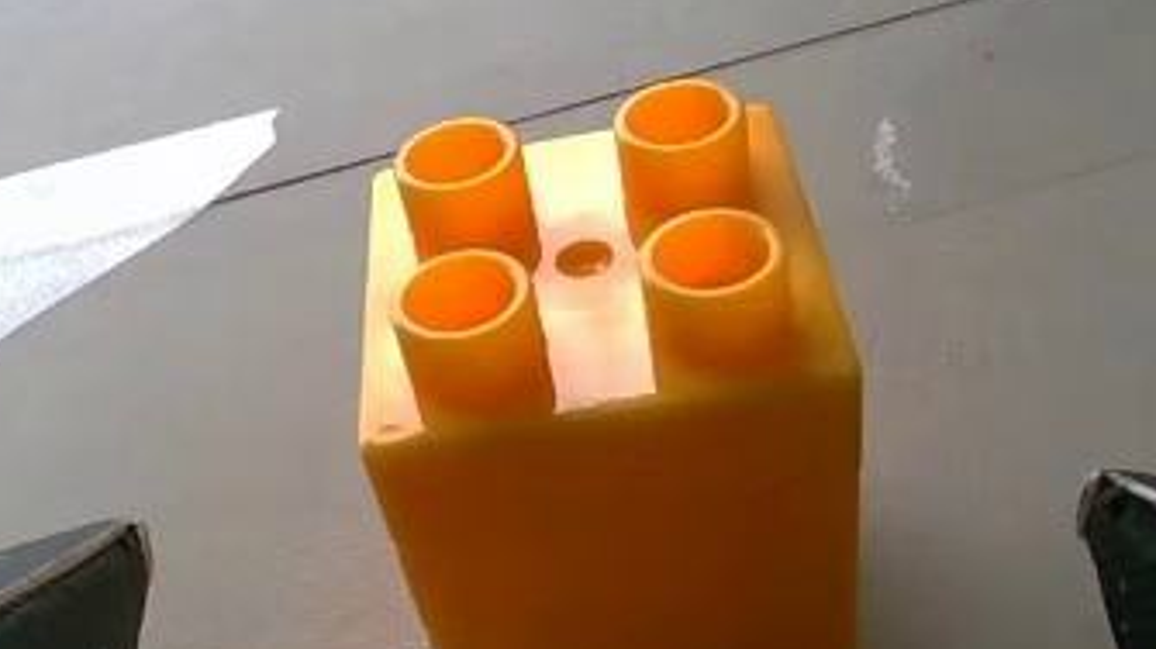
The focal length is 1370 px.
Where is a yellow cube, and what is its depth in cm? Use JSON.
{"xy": [609, 371], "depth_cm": 8.9}
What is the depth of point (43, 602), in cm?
8.3
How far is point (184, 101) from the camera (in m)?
0.21
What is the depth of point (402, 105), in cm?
19.2
